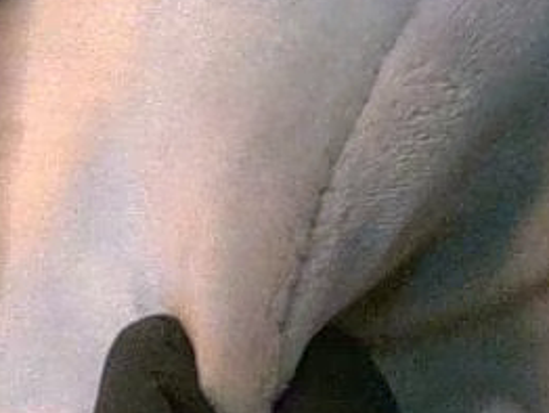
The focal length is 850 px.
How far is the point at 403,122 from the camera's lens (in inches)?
3.01

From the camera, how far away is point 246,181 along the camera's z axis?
0.246ft

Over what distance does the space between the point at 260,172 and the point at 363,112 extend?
0.010 m

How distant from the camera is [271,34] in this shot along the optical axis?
76 mm

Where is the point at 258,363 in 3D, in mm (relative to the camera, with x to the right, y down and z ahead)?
(-1, 14, 75)

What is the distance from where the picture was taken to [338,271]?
0.078 metres

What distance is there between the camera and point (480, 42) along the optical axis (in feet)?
0.250

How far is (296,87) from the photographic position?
7.4 cm

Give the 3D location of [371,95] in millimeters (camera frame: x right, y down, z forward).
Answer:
(8, -9, 76)

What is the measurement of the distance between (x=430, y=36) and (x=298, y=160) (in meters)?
0.015

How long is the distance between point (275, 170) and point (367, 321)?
0.71 inches

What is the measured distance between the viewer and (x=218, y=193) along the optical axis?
0.077 m

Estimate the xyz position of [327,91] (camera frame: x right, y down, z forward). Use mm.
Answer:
(4, -10, 74)

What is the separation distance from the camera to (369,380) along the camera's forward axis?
0.075 meters

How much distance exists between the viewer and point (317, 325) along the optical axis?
78mm

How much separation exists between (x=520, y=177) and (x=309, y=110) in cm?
2.3
